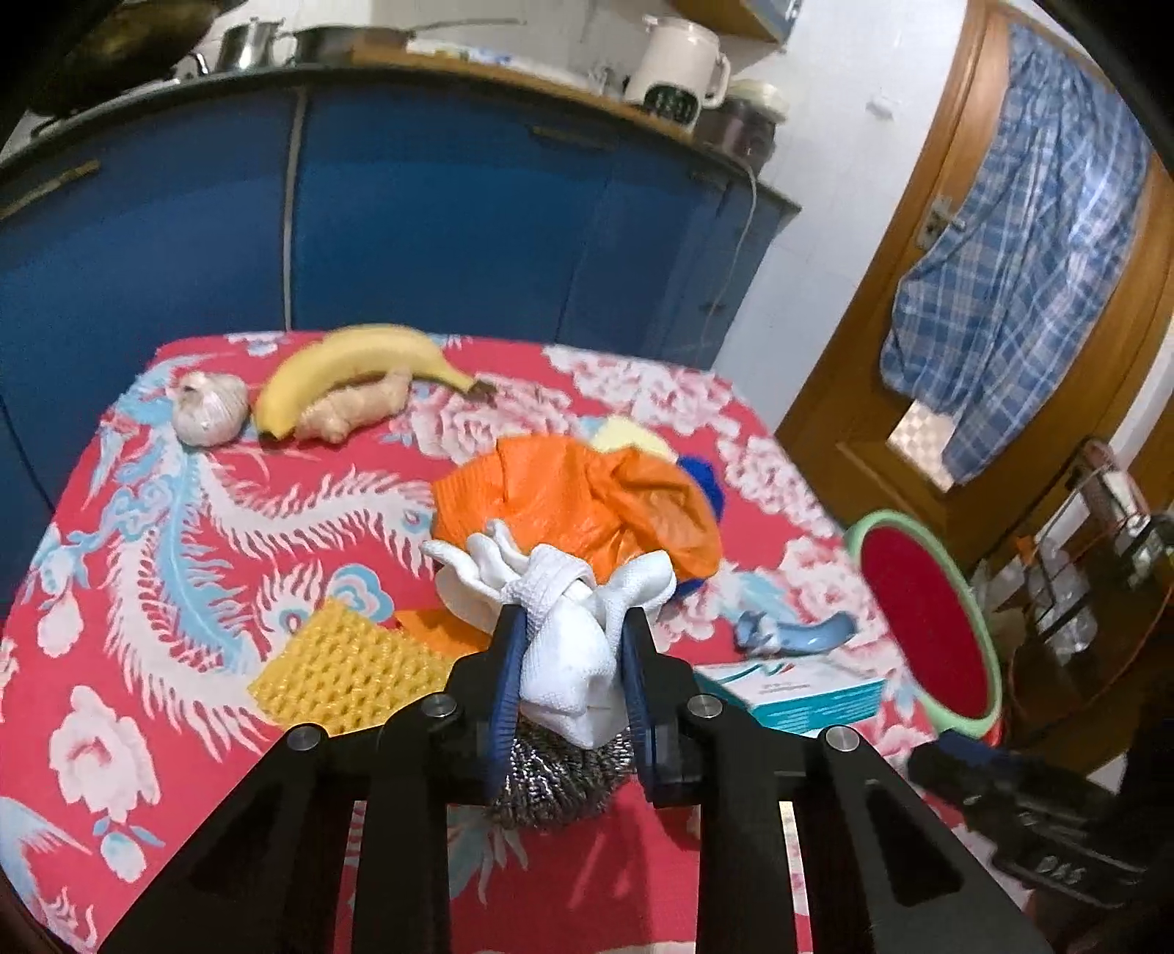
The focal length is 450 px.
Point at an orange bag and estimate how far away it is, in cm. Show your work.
Pixel: (580, 500)
Endpoints: (432, 483), (718, 532)
Size in the image = sqrt((718 - 432)^2 + (532 - 483)^2) = 290 px
Physical size: about 13.3 cm
Depth = focal length * physical size / size in the image = 450 * 13.3 / 290 = 20.6 cm
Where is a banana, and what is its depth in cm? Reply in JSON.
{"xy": [353, 368], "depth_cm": 26.7}
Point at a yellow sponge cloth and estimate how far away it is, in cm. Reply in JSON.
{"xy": [345, 676], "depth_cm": 13.7}
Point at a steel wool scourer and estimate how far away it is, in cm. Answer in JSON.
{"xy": [562, 778], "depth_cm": 12.1}
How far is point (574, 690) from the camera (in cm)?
10.0
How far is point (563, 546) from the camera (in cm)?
18.5
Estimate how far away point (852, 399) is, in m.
1.119
